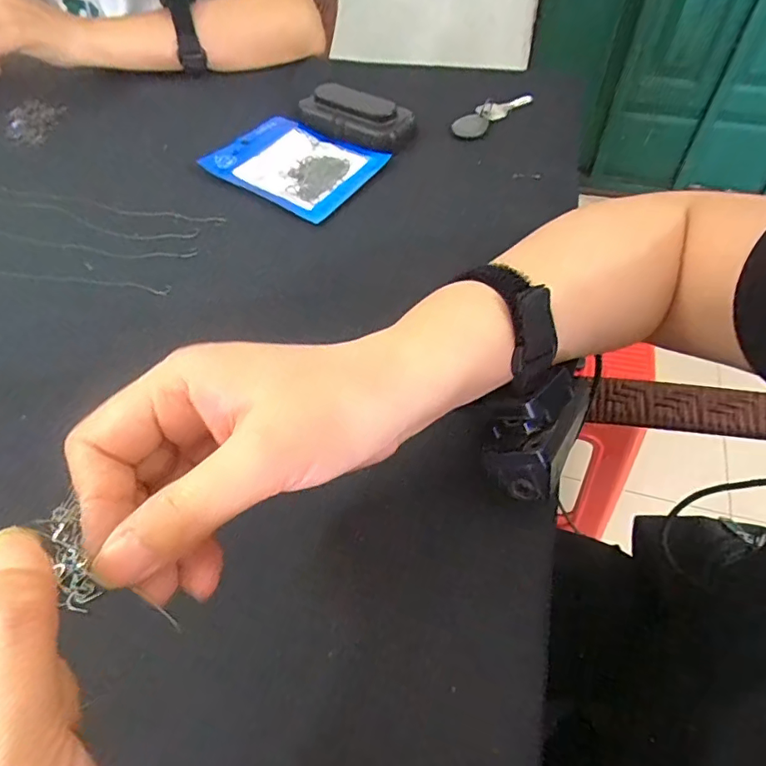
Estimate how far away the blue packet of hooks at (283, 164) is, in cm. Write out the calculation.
Endpoints: (198, 163), (391, 156)
Physical span ~ 16.5 cm
Span in pixels = sqrt((391 - 198)**2 + (163 - 156)**2) = 193 px
Focal length ~ 510 px
Depth = focal length * physical span / span in pixels = 510 * 16.5 / 193 = 43.6 cm
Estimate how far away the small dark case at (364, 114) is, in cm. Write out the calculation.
Endpoints: (299, 101), (414, 136)
Physical span ~ 10.7 cm
Span in pixels = sqrt((414 - 299)**2 + (136 - 101)**2) = 120 px
Depth = focal length * physical span / span in pixels = 510 * 10.7 / 120 = 45.5 cm
